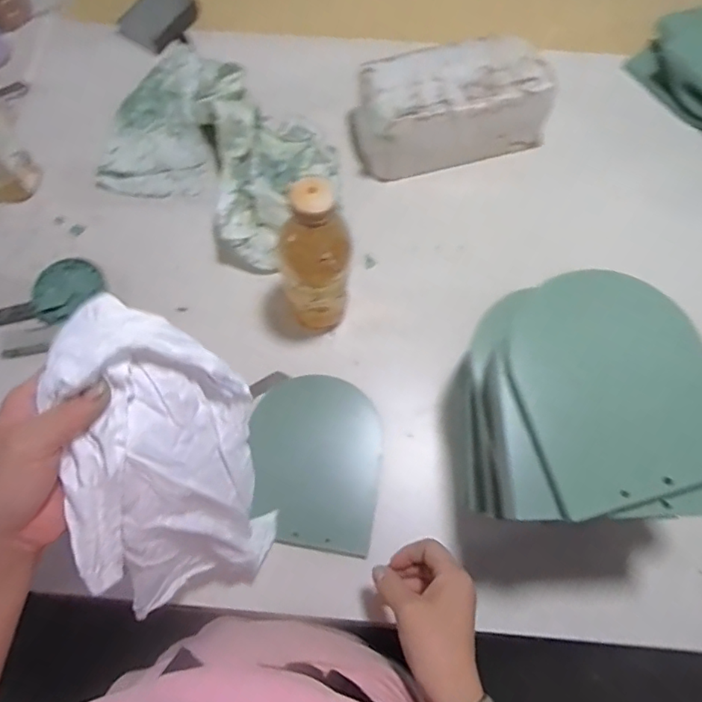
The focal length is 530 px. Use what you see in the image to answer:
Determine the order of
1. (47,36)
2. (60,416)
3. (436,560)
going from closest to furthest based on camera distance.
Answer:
(60,416) < (436,560) < (47,36)

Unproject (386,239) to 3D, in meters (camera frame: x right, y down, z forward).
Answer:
(0.044, -0.138, 0.658)

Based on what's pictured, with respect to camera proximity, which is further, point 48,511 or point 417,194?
point 417,194

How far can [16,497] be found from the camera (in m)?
0.318

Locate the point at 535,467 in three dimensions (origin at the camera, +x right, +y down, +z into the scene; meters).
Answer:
(0.132, 0.084, 0.383)

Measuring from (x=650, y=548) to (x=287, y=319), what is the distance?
44.6 cm

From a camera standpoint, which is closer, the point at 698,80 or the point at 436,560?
the point at 436,560

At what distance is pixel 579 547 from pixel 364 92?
0.558 m

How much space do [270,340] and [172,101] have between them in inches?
14.05

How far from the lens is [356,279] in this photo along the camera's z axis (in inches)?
25.24

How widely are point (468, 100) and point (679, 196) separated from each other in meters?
0.366

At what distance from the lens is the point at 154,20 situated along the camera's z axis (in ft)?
2.449

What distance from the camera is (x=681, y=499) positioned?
374mm

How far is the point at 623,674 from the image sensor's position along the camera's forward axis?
1.210 meters

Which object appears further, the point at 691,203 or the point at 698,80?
the point at 691,203

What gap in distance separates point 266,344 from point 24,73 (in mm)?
557

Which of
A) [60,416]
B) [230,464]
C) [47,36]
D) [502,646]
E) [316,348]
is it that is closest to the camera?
[60,416]

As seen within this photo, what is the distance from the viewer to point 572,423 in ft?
1.255

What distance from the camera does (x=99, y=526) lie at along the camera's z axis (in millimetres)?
351

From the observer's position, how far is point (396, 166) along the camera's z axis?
25.26 inches

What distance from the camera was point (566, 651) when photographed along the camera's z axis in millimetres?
1240

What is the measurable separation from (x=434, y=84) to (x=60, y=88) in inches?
20.44

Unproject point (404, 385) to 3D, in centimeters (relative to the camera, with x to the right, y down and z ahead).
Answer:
(6.0, 3.9, 59.8)
